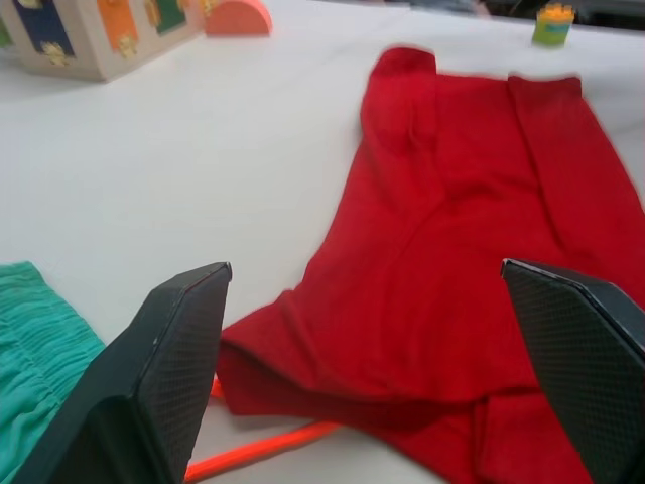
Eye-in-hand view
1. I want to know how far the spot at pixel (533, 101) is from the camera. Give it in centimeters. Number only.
37.5
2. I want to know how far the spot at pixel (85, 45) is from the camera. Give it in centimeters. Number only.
45.0
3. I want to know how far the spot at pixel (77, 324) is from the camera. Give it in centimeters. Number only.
18.2
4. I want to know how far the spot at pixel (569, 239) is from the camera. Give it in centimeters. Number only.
23.8
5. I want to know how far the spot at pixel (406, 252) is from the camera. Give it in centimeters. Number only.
22.9
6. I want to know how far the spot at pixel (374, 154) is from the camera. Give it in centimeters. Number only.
31.6
